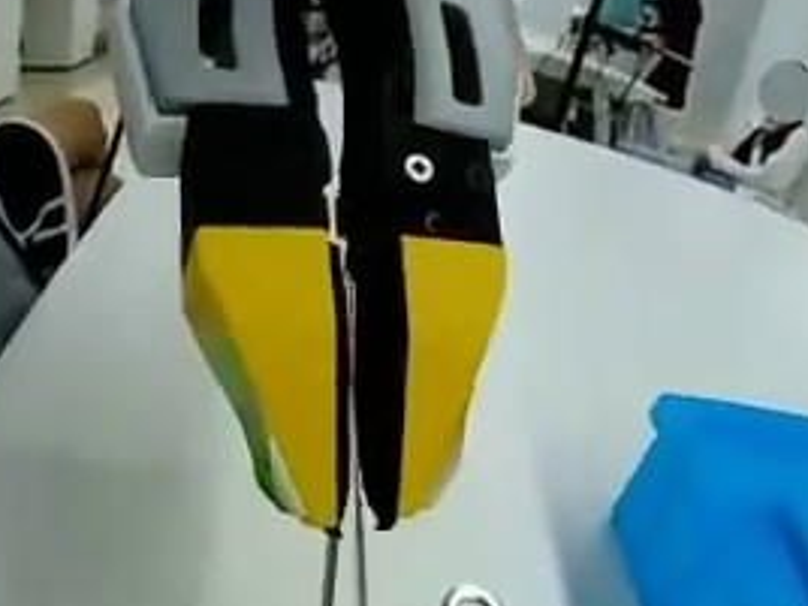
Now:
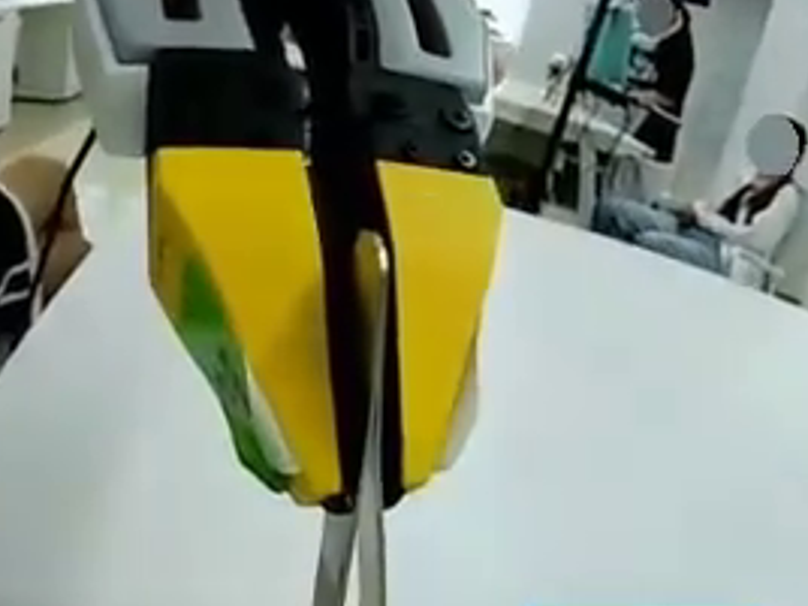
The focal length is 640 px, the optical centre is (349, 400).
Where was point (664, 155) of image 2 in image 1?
[676, 101]
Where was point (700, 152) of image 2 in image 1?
[712, 98]
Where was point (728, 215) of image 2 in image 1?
[741, 158]
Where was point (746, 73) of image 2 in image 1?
[755, 22]
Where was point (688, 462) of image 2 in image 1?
[745, 336]
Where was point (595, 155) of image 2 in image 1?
[608, 101]
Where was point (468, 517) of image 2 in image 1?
[561, 358]
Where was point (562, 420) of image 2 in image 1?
[626, 292]
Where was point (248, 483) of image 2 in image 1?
hidden
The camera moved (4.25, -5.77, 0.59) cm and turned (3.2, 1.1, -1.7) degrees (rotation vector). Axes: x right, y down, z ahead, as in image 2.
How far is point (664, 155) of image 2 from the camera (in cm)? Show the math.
In image 1: (676, 101)
Lens distortion: too large to triangulate
Depth ≈ 197.8 cm
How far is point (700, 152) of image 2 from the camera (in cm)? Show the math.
In image 1: (712, 98)
Lens distortion: too large to triangulate
Depth ≈ 378.8 cm
